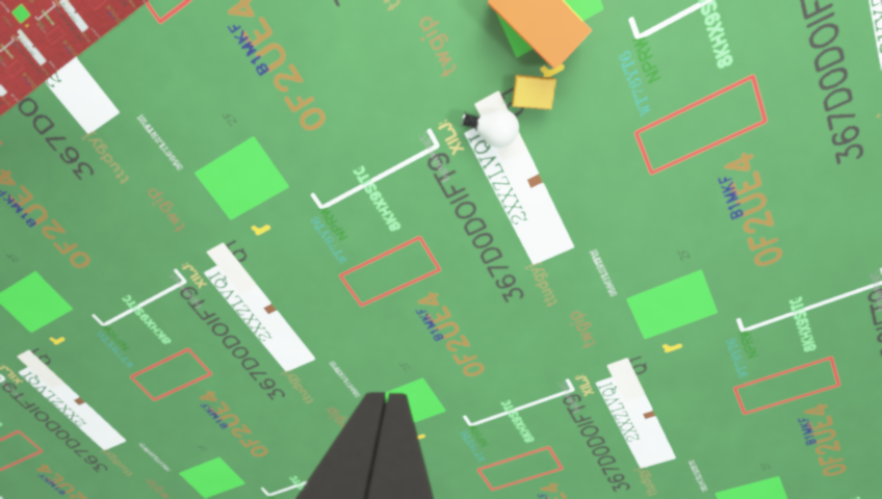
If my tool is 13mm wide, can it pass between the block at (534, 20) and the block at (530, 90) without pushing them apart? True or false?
False.
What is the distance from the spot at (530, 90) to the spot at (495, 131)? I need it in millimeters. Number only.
42
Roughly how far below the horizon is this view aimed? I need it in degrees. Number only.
64
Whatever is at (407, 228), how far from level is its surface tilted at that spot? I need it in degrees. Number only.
0
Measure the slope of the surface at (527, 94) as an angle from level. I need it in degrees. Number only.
0
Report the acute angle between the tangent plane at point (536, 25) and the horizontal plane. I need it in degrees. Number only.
0
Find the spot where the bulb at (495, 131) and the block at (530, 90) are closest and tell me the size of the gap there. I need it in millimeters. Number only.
5
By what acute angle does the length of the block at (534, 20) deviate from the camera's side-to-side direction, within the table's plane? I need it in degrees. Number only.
41
